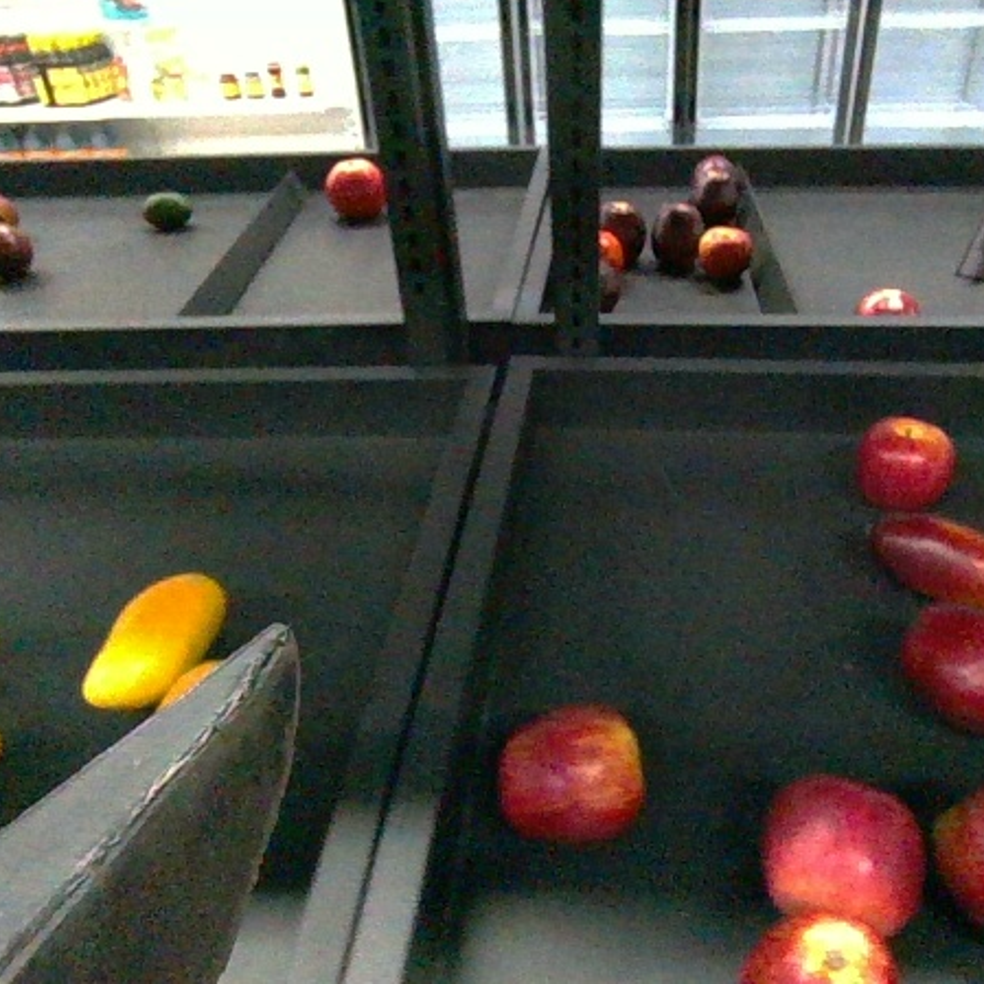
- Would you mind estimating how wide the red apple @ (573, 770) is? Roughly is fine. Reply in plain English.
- The true width of the red apple @ (573, 770) is 83 millimetres.
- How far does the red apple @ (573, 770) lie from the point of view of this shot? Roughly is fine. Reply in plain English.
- Measured from the camera, the red apple @ (573, 770) is 489 millimetres away.
